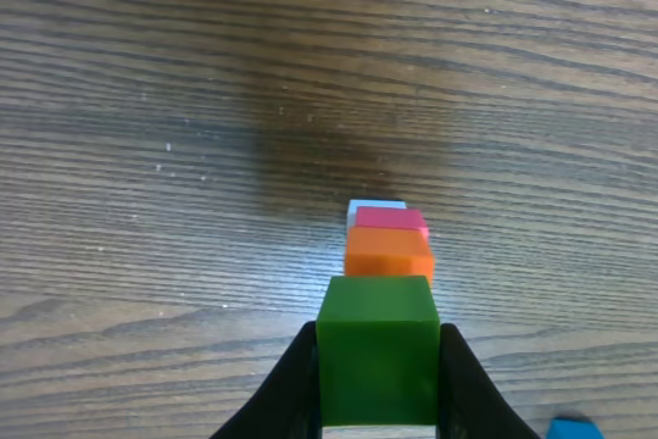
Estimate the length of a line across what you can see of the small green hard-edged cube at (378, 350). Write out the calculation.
True size ≈ 2.6 cm
Opposite edges: (319, 351), (438, 349)
Size in the image = √((438 - 319)² + (351 - 349)²) = 119 px
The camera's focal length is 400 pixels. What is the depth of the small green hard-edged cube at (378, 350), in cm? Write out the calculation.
Depth = focal length · true size / size in the image = 400 · 2.6 / 119 = 8.7 cm
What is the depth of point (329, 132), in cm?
18.1
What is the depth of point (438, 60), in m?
0.174
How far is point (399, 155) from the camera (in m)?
0.184
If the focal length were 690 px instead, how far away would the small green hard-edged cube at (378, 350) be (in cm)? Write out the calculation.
Depth = focal length · true size / size in the image = 690 · 2.6 / 119 = 15.1 cm
